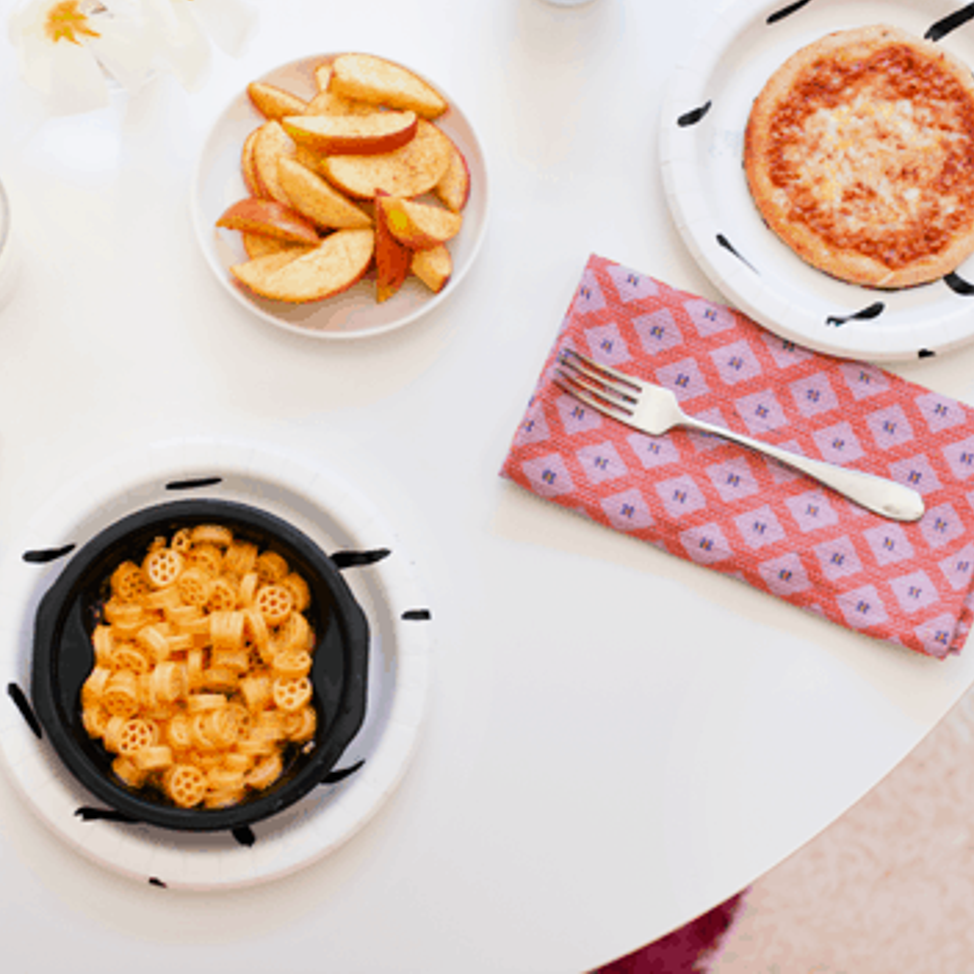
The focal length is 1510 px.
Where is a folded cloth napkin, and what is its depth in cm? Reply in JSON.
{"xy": [762, 491], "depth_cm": 74.1}
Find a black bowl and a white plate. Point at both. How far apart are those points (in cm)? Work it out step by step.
Black bowl: pixel (78, 659), depth ~ 68.8 cm
White plate: pixel (386, 662), depth ~ 72.8 cm
Gap across the image ~ 13.7 cm
Depth gap = 72.8 - 68.8 = 4.0 cm
Straight-line distance = sqrt(gap across the image**2 + depth gap**2) = sqrt(13.7**2 + 4.0**2) = 14.3 cm
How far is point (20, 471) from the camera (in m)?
0.734
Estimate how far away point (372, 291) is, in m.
0.735
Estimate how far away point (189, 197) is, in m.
0.732
